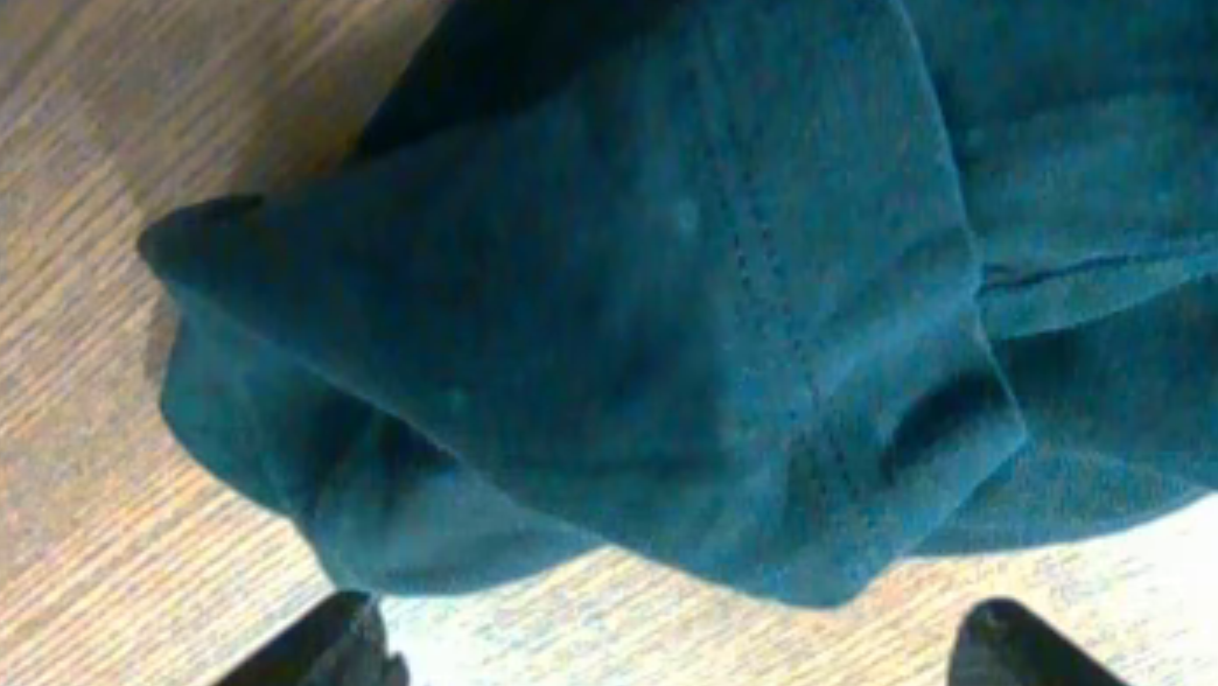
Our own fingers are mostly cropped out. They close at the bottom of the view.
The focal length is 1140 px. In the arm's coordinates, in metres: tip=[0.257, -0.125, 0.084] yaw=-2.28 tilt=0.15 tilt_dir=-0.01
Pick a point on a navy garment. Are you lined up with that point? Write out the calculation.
Navy garment: pixel (946, 187)
Where the gripper would land: (700, 444)
Offset right in the image ≈ 0.026 m
Offset up in the image ≈ 0.029 m
Image right, in the arm's axes = (cos(yaw), sin(yaw)) = (cos(-2.28), sin(-2.28)) = (-0.651, -0.759)
Image up, in the arm's axes = (-sin(yaw), cos(yaw)) = (0.759, -0.651)
Move = offset right * image right + offset up * image up = 0.026 * (-0.651, -0.759) + 0.029 * (0.759, -0.651) = (0.005, -0.039) m
Target = tip + move = (0.257, -0.125) + (0.005, -0.039) = (0.262, -0.164) m
Distance to move = sqrt(0.005^2 + (-0.039)^2) = 0.039 m
Lined up (within 0.02 m)? 0.039 >= 0.02, so no
